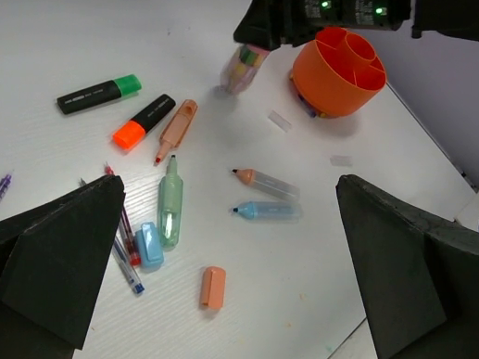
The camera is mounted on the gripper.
the purple pen at (1, 189) distance from viewpoint (cm): 35
depth to the orange cup at (338, 70) (cm): 61
d(the orange pen at (171, 136), the green marker at (171, 183)) (cm): 7
